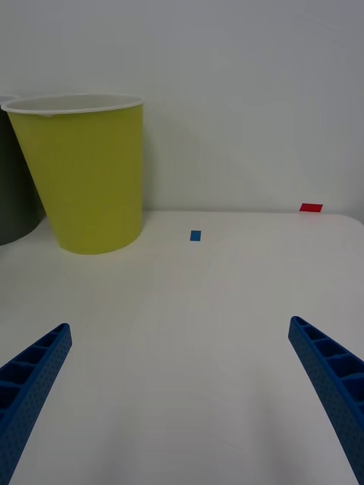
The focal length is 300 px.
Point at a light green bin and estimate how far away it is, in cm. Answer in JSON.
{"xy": [92, 177], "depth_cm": 42.5}
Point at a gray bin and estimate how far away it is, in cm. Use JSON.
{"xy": [17, 193], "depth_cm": 52.3}
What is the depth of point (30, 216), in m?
0.571
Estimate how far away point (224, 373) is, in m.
0.303
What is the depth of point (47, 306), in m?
0.402
